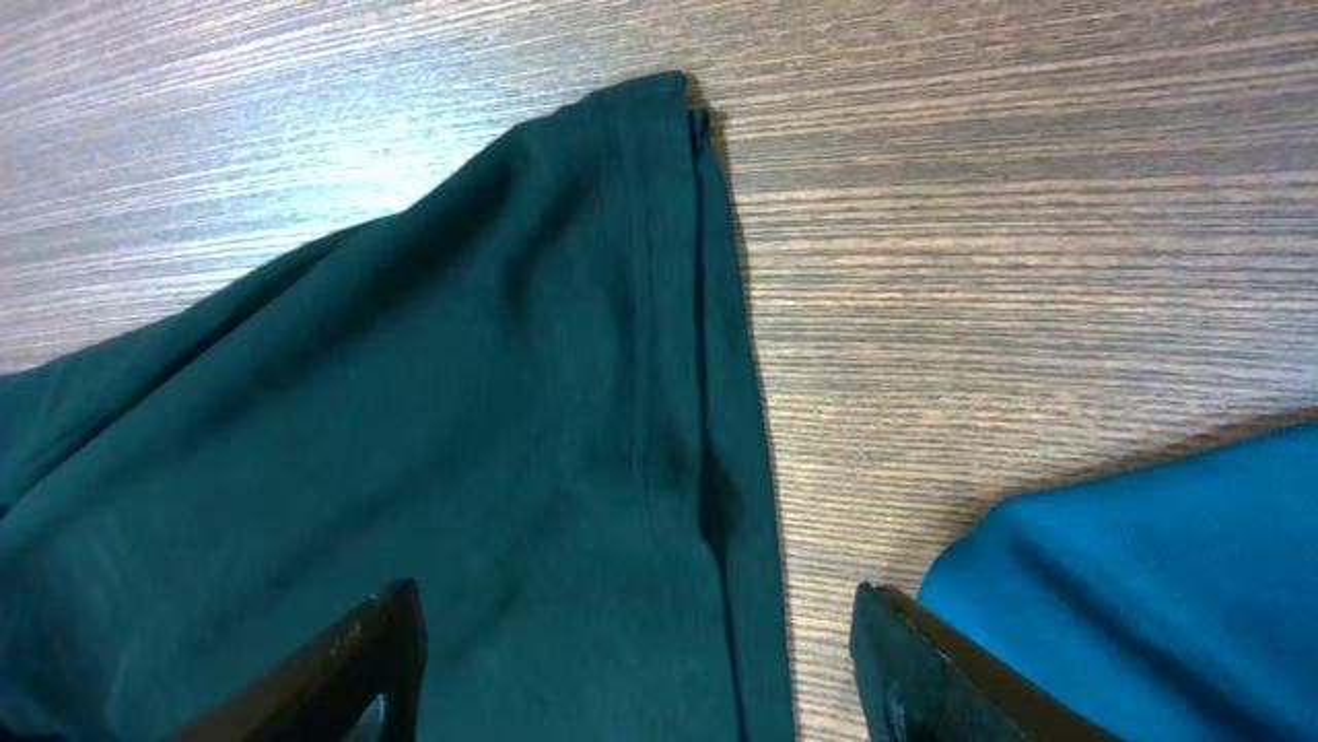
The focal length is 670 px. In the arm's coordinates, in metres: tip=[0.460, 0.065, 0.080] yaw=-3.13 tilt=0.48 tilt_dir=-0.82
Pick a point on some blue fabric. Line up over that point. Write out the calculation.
Blue fabric: at (1127, 580)
Going straight down, the gripper lands at: (764, 475)
Gap right in the image ≈ 0.081 m
Gap up in the image ≈ -0.015 m
Image right, in the arm's axes = (cos(yaw), sin(yaw)) = (cos(-3.13), sin(-3.13)) = (-1.000, -0.012)
Image up, in the arm's axes = (-sin(yaw), cos(yaw)) = (0.012, -1.000)
Move = gap right * image right + gap up * image up = 0.081 * (-1.000, -0.012) + (-0.015) * (0.012, -1.000) = (-0.081, 0.014) m
Target = tip + move = (0.460, 0.065) + (-0.081, 0.014) = (0.379, 0.079) m
Length of the move = sqrt((-0.081)^2 + 0.014^2) = 0.082 m
Lined up before the move (within 0.02 m)? 0.082 >= 0.02, so no
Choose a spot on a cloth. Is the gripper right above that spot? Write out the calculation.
Cloth: at (445, 409)
Going straight down, the gripper lands at: (764, 475)
Gap right in the image ≈ -0.103 m
Gap up in the image ≈ 0.012 m
Image right, in the arm's axes = (cos(yaw), sin(yaw)) = (cos(-3.13), sin(-3.13)) = (-1.000, -0.012)
Image up, in the arm's axes = (-sin(yaw), cos(yaw)) = (0.012, -1.000)
Move = gap right * image right + gap up * image up = -0.103 * (-1.000, -0.012) + 0.012 * (0.012, -1.000) = (0.103, -0.011) m
Target = tip + move = (0.460, 0.065) + (0.103, -0.011) = (0.563, 0.054) m
Length of the move = sqrt(0.103^2 + (-0.011)^2) = 0.104 m
Lined up (within 0.02 m)? 0.104 >= 0.02, so no
